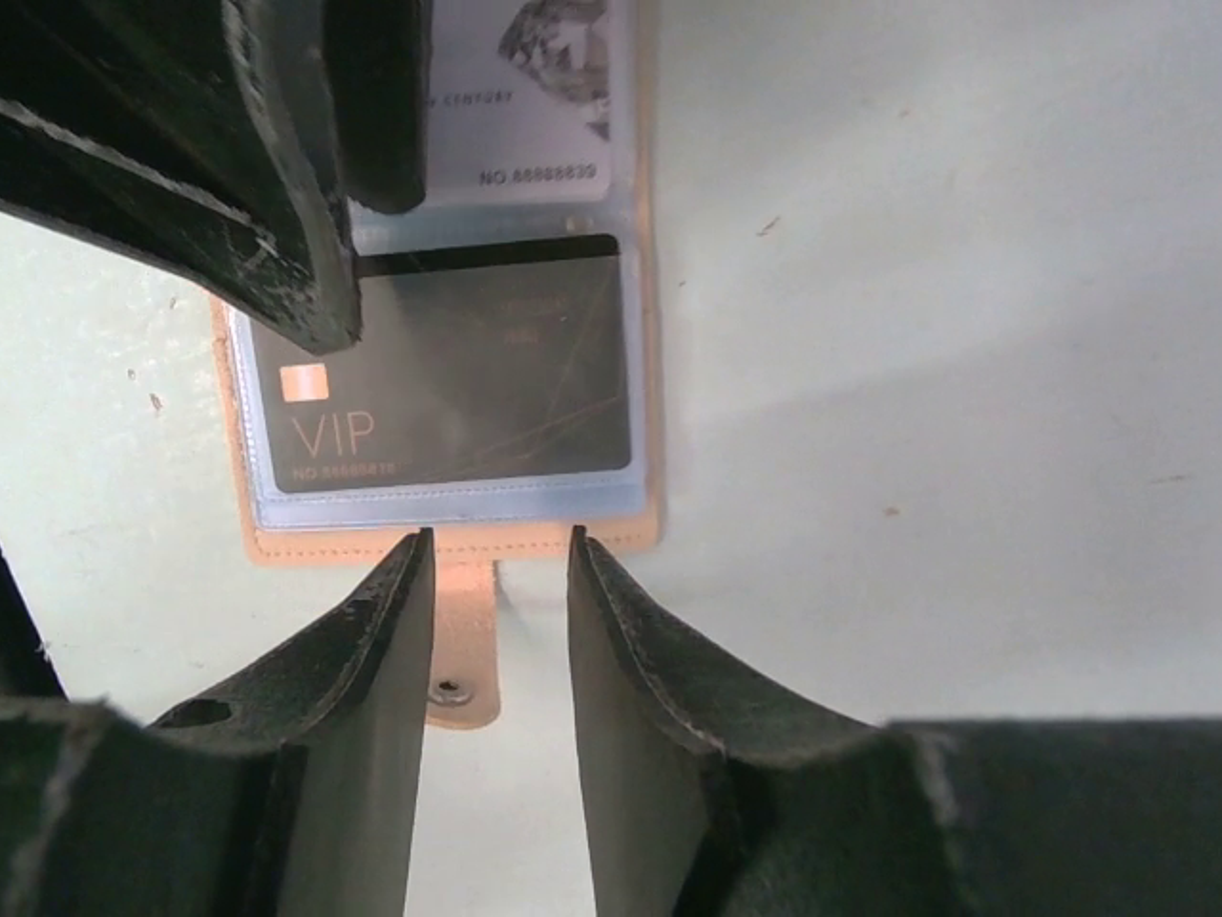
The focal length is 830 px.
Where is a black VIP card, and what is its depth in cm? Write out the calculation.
Pixel: (474, 392)
Opposite edges: (260, 380), (626, 351)
Size in the image = √((626 - 260)² + (380 - 351)²) = 367 px
True size ≈ 8.6 cm
Depth = focal length · true size / size in the image = 830 · 8.6 / 367 = 19.4 cm
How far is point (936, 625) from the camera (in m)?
0.208
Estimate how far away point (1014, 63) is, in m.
0.179
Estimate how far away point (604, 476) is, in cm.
19.3
